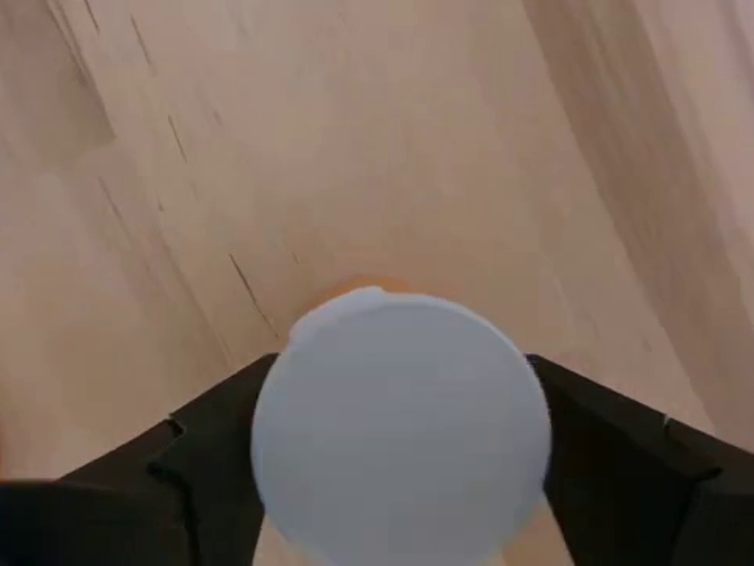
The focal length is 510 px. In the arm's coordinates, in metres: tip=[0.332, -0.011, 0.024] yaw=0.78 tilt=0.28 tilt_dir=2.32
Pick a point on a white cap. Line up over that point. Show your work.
White cap: pixel (401, 425)
Spot straight below the gripper: (408, 371)
Gap right in the image ~ -0.005 m
Gap up in the image ~ 0.002 m
Image right, in the arm's axes = (cos(yaw), sin(yaw)) = (cos(0.78), sin(0.78)) = (0.711, 0.703)
Image up, in the arm's axes = (-sin(yaw), cos(yaw)) = (-0.703, 0.711)
Move = gap right * image right + gap up * image up = -0.005 * (0.711, 0.703) + 0.002 * (-0.703, 0.711) = (-0.005, -0.002) m
Target = tip + move = (0.332, -0.011) + (-0.005, -0.002) = (0.327, -0.013) m
Distance to move = sqrt((-0.005)**2 + (-0.002)**2) = 0.005 m
Lined up before the move (within 0.02 m)? 0.005 < 0.02, so yes
